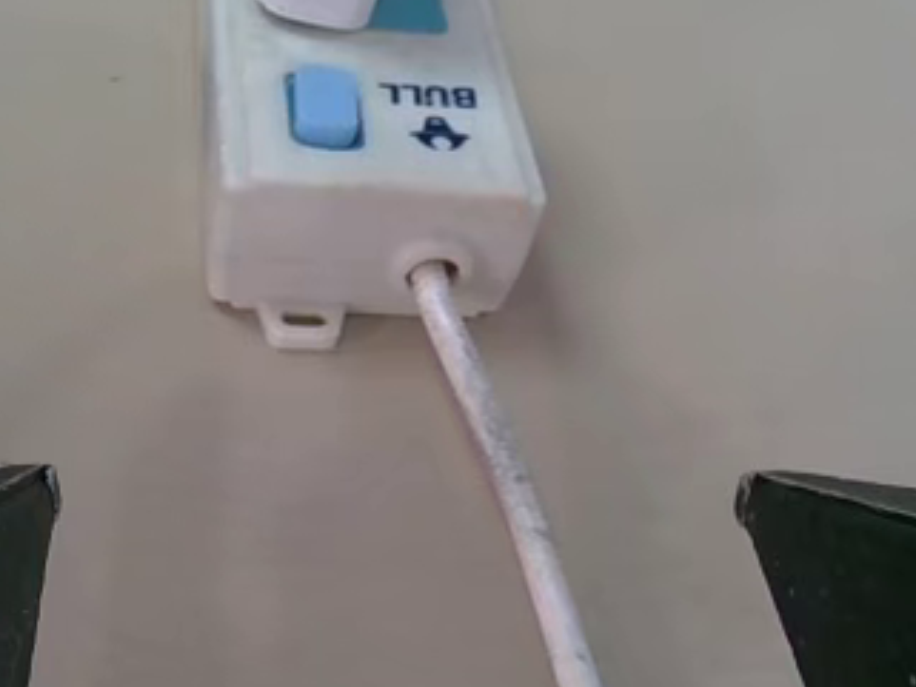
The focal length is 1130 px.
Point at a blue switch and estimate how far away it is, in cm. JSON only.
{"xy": [321, 109], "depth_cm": 19.0}
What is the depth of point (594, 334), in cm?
23.5
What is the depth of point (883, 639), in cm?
8.1
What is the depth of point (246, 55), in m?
0.201
